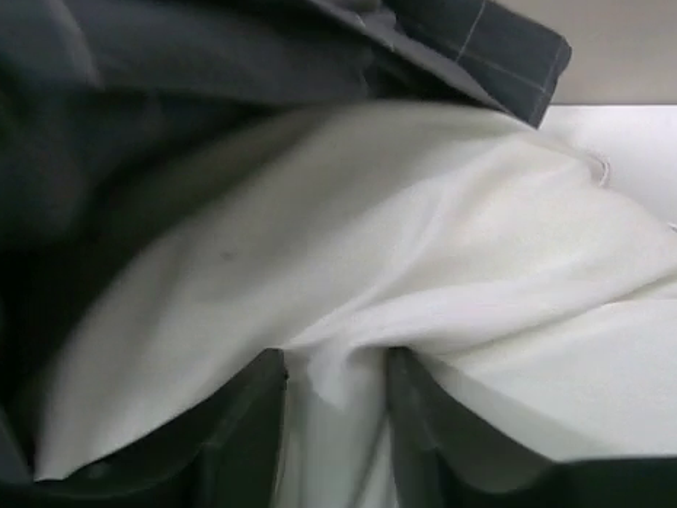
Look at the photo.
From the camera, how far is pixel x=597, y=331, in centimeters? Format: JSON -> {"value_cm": 14}
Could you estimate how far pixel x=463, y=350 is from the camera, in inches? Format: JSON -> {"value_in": 5}
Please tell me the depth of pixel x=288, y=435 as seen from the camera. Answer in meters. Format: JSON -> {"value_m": 0.13}
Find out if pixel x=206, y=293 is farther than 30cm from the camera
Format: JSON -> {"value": false}
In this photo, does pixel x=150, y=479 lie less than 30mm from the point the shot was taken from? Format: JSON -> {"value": false}
